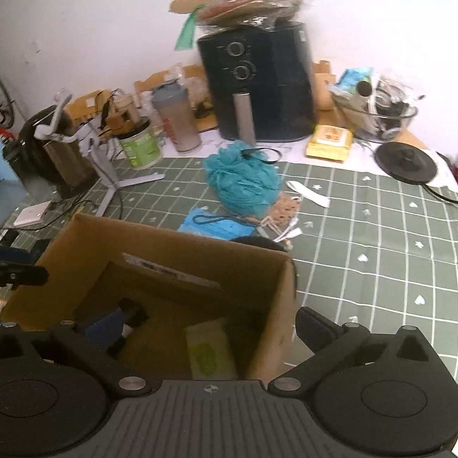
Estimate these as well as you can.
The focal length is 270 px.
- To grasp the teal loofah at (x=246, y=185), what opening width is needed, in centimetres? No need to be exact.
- Approximately 9 cm.
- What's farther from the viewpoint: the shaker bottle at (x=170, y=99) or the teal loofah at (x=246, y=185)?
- The shaker bottle is the more distant one.
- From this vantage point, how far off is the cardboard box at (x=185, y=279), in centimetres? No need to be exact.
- About 27 cm from the camera.
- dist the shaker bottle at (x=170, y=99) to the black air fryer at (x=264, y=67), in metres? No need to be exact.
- Around 0.22 m.
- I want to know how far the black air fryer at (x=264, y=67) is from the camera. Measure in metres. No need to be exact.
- Estimated at 0.44 m.
